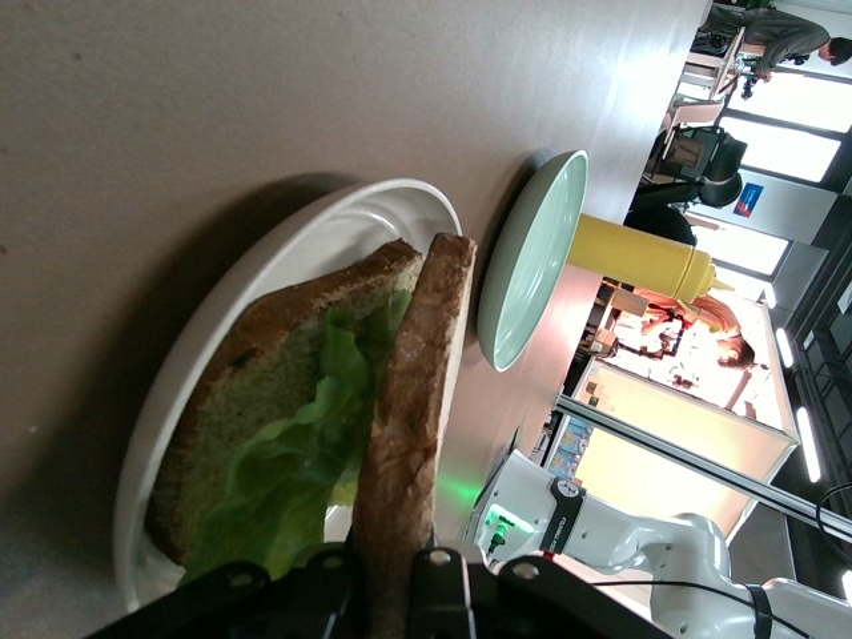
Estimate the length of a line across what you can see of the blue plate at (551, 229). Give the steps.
Real size ≈ 17.3 cm
Opposite edges: (487, 360), (570, 152)
Size in the image = √((570 - 487)² + (360 - 152)²) = 224 px
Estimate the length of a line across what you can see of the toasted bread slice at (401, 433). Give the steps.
Real size ≈ 1.8 cm
Opposite edges: (371, 428), (441, 440)
Size in the image = √((441 - 371)² + (440 - 428)²) = 71 px
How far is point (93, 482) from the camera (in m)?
0.145
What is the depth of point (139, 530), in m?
0.128
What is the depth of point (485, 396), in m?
0.582
